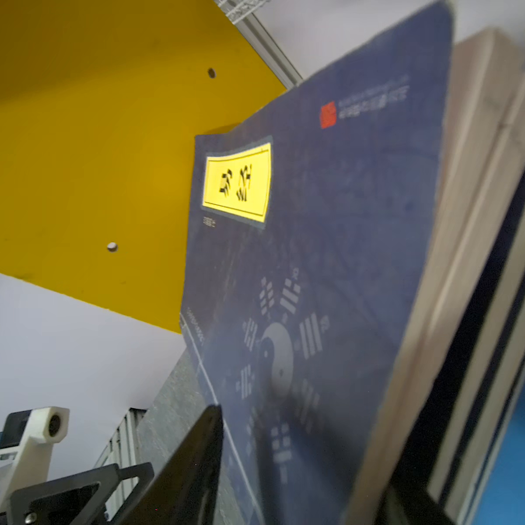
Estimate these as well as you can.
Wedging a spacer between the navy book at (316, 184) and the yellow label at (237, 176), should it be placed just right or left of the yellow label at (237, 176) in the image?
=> Right
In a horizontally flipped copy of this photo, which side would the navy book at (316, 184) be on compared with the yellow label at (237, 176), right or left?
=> Left
